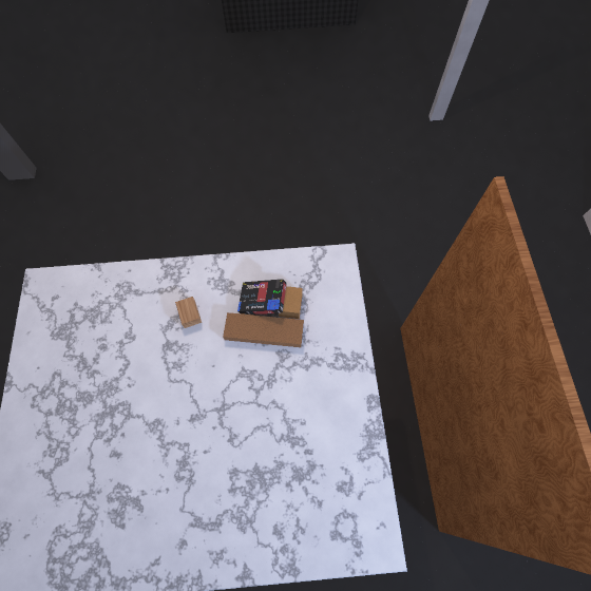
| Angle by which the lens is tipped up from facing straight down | 24° |
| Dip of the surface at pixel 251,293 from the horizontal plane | 23° |
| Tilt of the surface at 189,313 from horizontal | 1° |
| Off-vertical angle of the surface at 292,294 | 90° |
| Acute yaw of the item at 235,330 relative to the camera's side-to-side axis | 6° |
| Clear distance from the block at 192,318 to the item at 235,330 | 5.9 centimeters |
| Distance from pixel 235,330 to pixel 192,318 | 10.3 centimeters |
